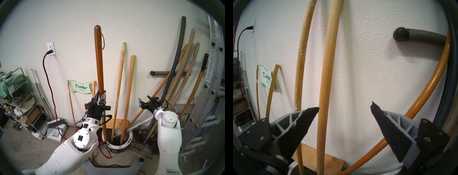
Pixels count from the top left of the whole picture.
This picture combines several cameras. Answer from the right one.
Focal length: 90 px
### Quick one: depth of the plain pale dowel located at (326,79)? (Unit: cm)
24.1 cm.

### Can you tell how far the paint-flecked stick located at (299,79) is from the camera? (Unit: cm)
26.4 cm.

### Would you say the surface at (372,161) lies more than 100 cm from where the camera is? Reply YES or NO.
NO.

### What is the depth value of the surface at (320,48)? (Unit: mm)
310 mm.

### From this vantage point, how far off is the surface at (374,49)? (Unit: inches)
10.1 in.

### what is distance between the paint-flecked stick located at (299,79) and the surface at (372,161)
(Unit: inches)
22.4 in.

